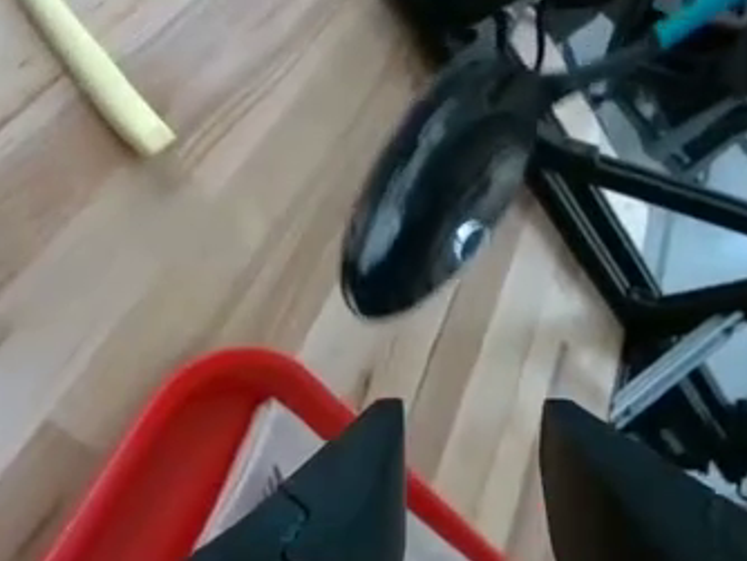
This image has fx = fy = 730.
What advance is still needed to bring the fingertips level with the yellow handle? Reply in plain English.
Roughly 24.9 centimetres ahead of the tips.
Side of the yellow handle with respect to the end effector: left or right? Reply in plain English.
That's left.
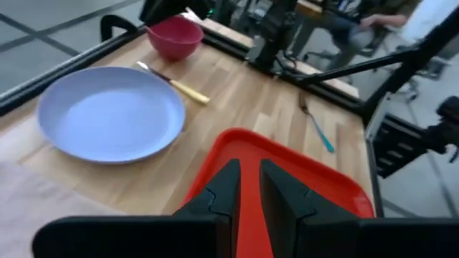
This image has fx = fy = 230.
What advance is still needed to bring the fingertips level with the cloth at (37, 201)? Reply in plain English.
Roughly 17.4 centimetres ahead of the tips.
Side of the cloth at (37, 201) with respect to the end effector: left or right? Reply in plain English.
That's left.
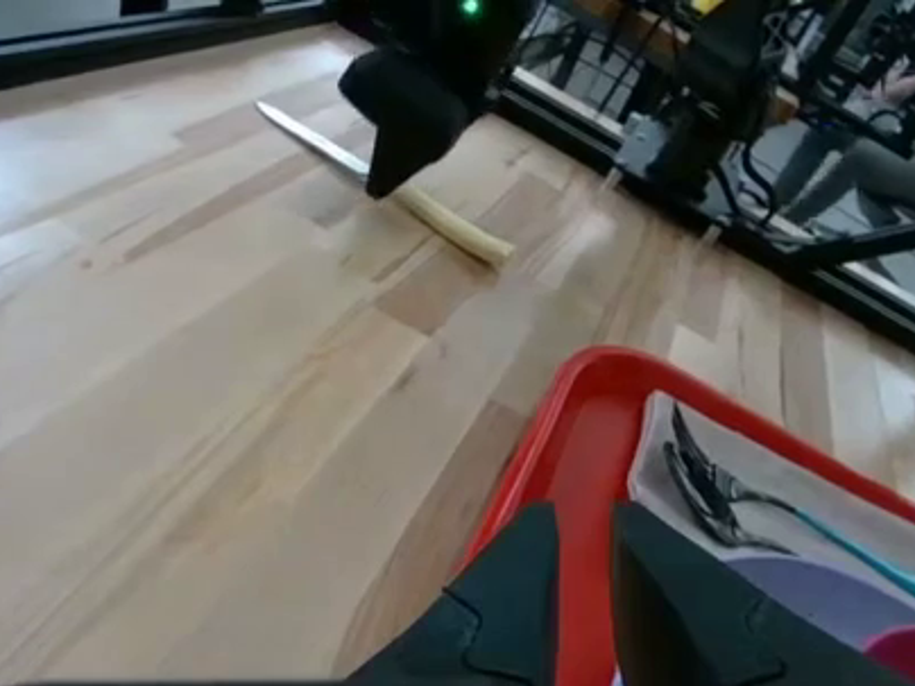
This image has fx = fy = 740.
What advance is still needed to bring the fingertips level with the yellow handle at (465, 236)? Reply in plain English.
Roughly 39.9 centimetres ahead of the tips.
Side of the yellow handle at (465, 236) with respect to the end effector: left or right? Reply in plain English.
That's left.
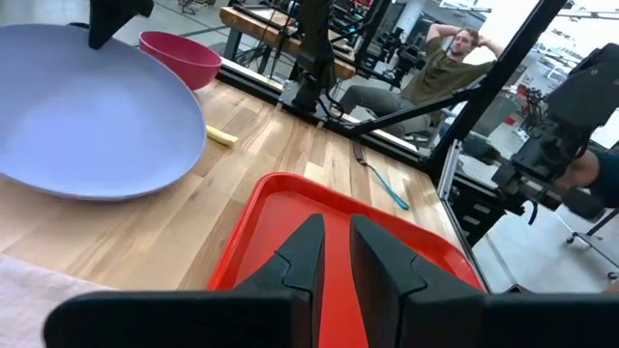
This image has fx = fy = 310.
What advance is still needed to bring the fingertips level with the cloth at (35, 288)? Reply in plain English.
Roughly 9.5 centimetres ahead of the tips.
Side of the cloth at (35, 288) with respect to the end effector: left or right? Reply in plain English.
That's left.
